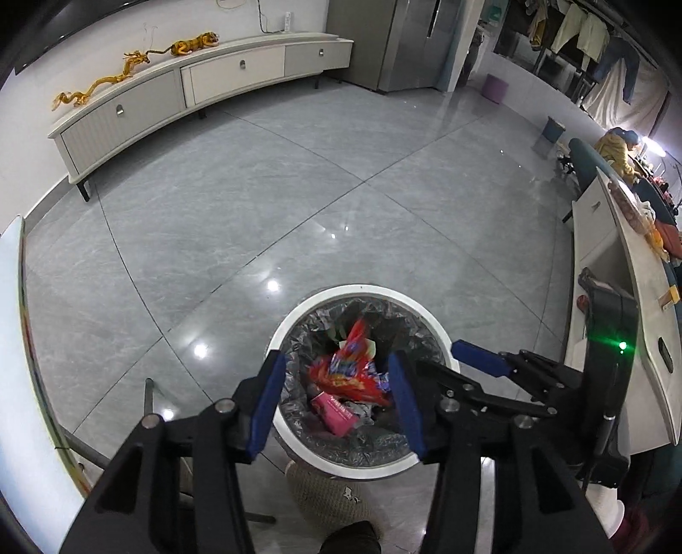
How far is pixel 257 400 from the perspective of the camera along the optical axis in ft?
0.302

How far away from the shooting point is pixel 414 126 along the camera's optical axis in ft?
4.013

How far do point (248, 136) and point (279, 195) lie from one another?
466mm

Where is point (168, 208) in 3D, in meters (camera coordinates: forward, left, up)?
(0.725, 0.575, 0.268)

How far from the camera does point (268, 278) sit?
25.27 inches

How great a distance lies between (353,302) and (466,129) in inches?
68.52

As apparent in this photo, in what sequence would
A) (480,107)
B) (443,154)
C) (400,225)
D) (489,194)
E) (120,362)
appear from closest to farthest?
(120,362) → (400,225) → (489,194) → (443,154) → (480,107)

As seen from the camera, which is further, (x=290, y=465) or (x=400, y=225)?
(x=400, y=225)

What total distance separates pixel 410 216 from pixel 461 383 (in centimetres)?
74.9

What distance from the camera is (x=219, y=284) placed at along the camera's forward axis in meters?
0.617

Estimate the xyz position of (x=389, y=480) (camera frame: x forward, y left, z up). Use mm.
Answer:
(439, -111, -413)

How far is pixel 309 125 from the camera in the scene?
1066 millimetres

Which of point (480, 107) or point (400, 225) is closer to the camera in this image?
point (400, 225)

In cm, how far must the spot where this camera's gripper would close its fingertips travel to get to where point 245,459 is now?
7.1

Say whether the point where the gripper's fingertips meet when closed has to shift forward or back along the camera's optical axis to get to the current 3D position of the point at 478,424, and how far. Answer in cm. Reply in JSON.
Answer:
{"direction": "back", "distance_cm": 5.9}

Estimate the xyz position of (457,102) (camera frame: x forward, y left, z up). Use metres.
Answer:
(1.751, -1.088, 1.673)

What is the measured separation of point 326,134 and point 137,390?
1178 millimetres

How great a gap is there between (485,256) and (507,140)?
1.508 m

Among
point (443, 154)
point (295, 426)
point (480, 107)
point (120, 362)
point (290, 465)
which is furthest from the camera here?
point (480, 107)

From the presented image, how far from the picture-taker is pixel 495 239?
83.7 cm

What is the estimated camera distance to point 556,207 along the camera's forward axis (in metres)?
1.121

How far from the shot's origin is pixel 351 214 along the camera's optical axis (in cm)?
78.7

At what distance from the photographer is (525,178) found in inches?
47.01

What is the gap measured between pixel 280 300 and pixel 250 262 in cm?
14.0

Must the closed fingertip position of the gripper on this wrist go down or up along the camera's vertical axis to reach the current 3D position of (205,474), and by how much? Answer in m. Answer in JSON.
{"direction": "down", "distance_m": 0.018}

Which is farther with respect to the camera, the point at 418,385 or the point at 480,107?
the point at 480,107

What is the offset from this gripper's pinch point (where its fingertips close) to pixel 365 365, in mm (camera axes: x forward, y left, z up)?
(210, -37, -71)
